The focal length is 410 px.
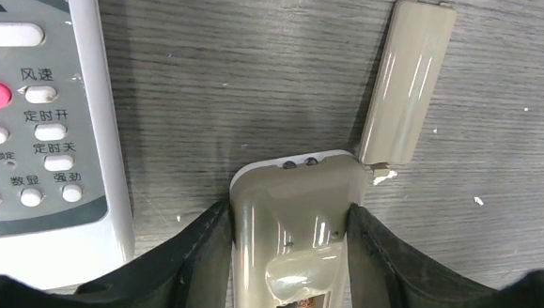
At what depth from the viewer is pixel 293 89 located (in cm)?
13.1

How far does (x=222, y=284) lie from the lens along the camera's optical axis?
12.6cm

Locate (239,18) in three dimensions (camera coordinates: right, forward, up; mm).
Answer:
(-9, 113, 37)

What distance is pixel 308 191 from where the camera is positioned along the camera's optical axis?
0.132m

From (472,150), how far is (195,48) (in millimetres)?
125

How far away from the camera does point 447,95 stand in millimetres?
150

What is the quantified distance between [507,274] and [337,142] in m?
0.183

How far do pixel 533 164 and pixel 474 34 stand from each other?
9.1 centimetres

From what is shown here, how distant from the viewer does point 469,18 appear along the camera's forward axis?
133mm

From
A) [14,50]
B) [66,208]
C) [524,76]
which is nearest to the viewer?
[14,50]

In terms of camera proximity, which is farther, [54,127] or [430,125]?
[430,125]

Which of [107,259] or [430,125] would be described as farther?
[430,125]

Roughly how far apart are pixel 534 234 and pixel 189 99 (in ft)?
0.724

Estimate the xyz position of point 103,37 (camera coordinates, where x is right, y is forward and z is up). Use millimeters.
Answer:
(-39, 97, 27)

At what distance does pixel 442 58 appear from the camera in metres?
0.140

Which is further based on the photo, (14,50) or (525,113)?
(525,113)

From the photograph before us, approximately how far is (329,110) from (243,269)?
0.063 m

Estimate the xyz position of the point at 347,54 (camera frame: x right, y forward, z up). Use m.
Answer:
(0.024, 0.129, 0.031)

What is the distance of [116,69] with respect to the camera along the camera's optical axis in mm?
112

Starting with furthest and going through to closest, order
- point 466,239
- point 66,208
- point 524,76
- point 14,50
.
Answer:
point 466,239 > point 524,76 > point 66,208 > point 14,50

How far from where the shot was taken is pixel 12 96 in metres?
0.093

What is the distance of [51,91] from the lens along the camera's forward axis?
0.094m

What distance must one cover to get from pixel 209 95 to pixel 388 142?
0.210 ft
